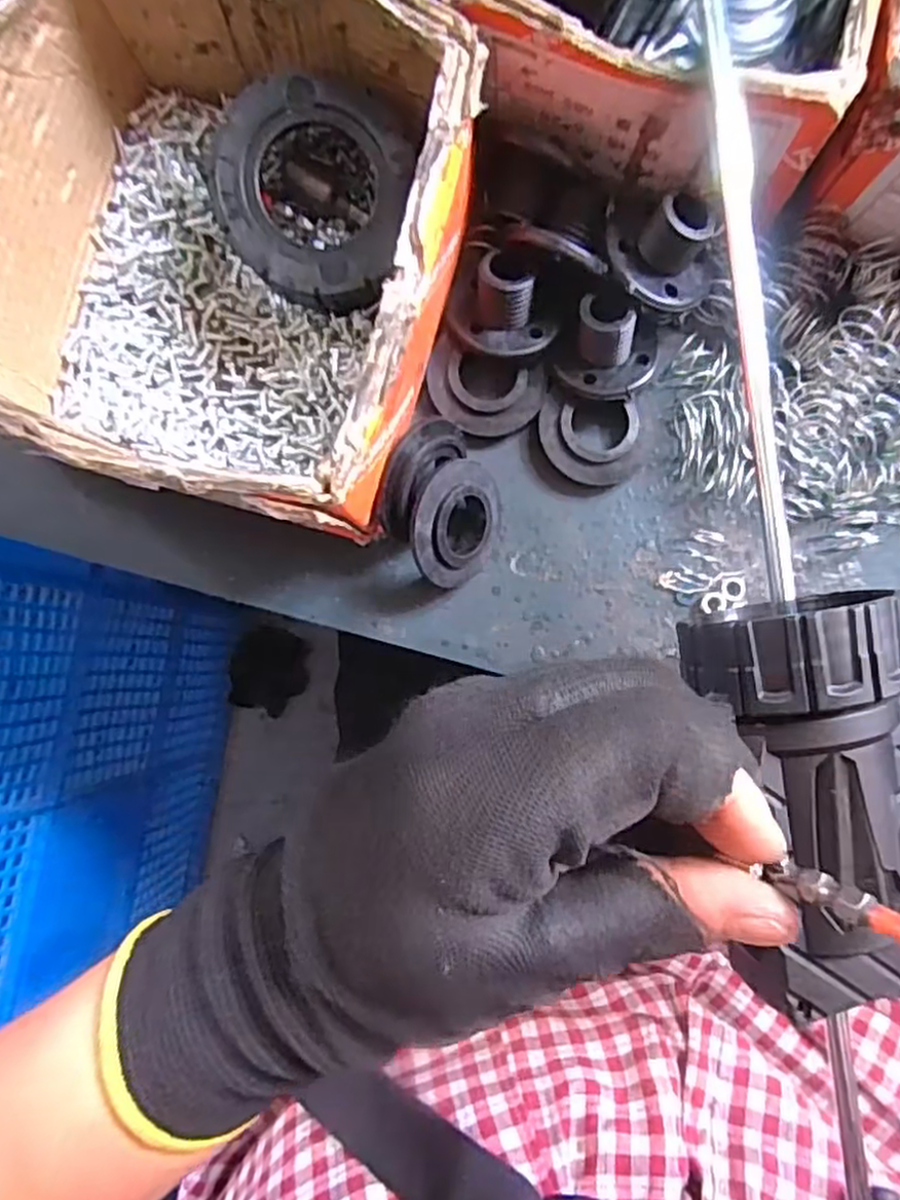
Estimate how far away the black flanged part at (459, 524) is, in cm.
27.3
